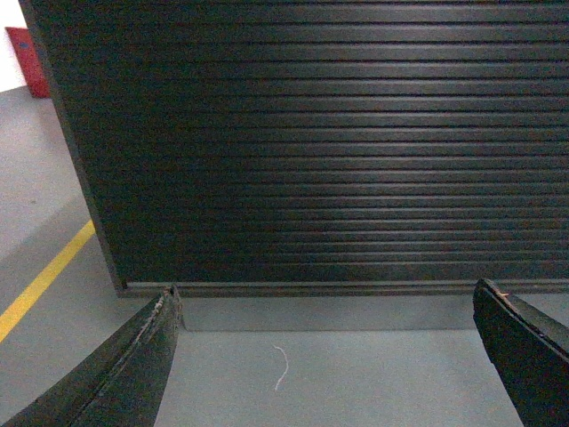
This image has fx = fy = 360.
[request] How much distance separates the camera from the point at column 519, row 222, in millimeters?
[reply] 610 mm.
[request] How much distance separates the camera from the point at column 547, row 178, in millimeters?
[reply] 564 mm.
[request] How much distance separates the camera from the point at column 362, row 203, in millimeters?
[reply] 582 mm.
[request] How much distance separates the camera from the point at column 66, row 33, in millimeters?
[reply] 462 mm.
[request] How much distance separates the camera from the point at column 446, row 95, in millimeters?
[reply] 503 mm.
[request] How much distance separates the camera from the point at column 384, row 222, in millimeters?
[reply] 599 mm.
